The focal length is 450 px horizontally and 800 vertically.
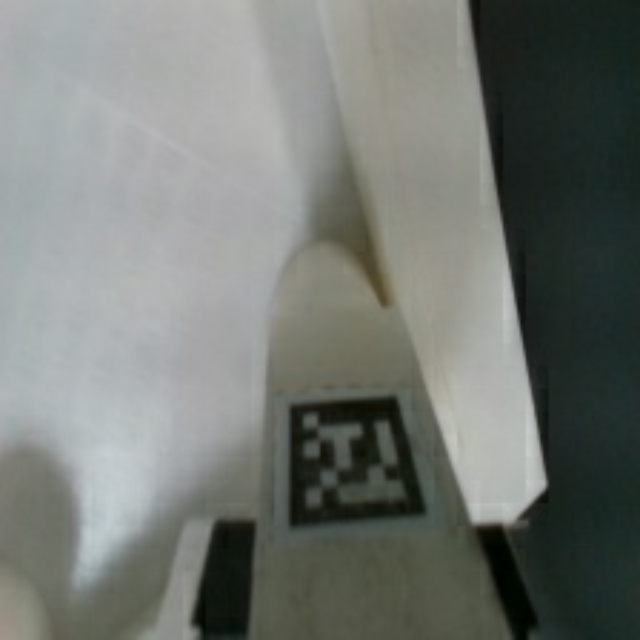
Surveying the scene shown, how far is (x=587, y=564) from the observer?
173 millimetres

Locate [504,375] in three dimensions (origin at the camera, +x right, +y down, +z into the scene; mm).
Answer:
(47, 9, 119)

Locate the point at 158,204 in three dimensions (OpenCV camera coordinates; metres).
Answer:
(-0.045, -0.017, 0.123)

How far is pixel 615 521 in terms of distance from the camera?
0.171 meters

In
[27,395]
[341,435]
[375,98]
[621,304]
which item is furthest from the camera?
[621,304]

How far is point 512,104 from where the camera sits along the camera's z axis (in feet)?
0.436

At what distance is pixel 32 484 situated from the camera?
13.4cm

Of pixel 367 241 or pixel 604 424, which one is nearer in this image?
pixel 367 241

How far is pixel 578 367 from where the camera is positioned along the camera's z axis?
0.508ft

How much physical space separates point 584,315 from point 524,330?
0.070 feet

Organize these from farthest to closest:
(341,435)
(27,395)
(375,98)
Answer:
(27,395) → (375,98) → (341,435)

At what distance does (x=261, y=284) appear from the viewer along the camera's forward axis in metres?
0.132

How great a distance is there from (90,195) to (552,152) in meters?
0.133

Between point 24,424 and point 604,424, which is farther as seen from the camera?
point 604,424

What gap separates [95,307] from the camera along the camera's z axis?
12.6 centimetres

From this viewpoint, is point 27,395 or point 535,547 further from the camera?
point 535,547

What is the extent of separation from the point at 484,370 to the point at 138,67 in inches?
3.90

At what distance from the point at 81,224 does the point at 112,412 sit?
3.2cm

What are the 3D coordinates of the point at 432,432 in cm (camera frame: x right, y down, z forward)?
(1.7, 1.1, 7.3)

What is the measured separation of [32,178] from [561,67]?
5.80 inches

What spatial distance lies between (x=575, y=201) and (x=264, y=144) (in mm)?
97

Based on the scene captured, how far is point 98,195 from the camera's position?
0.121m

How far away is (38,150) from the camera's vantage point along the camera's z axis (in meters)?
0.116
